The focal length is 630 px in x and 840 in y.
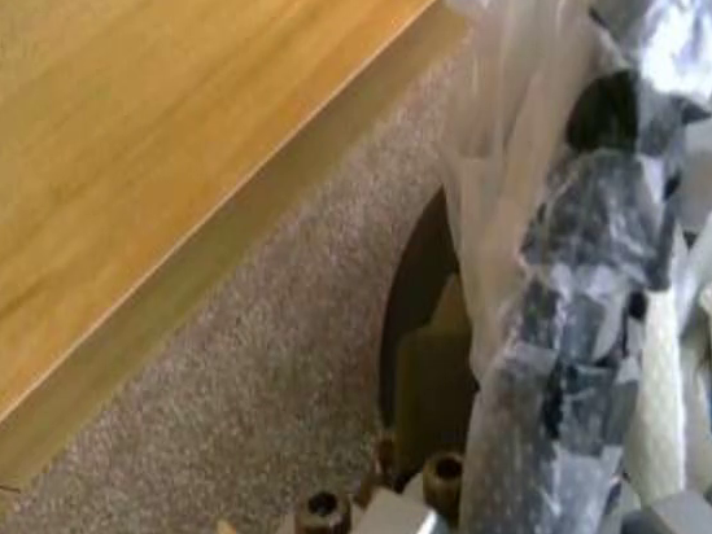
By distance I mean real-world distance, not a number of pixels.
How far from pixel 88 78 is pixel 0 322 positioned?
7.2 cm

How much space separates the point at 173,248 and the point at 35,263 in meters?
0.044

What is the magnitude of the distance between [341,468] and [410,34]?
0.535 ft

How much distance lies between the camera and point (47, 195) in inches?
9.01

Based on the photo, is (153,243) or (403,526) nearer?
(403,526)

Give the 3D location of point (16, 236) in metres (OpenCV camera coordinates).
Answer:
(-0.113, -0.007, 0.224)

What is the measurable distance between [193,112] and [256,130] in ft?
0.075

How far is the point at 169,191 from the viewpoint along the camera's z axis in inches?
9.36

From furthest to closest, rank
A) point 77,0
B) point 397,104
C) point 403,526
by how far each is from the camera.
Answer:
point 397,104
point 77,0
point 403,526

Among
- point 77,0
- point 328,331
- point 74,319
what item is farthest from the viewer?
point 328,331

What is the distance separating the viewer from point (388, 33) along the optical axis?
10.74 inches

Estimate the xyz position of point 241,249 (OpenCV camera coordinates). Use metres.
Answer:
(-0.055, -0.006, 0.316)

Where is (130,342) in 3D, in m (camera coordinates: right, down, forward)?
(-0.093, 0.024, 0.270)

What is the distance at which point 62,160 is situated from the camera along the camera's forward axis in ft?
0.763

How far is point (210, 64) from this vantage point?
25.2 centimetres

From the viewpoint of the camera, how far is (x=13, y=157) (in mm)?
229

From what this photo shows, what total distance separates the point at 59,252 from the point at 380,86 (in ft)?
0.506

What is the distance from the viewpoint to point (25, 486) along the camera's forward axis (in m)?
0.286

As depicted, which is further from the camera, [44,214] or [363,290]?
[363,290]

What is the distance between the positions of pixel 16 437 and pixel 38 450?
0.035 m

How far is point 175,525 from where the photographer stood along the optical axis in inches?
11.83

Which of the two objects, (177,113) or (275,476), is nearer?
(177,113)

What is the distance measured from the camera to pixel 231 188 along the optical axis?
0.243 m
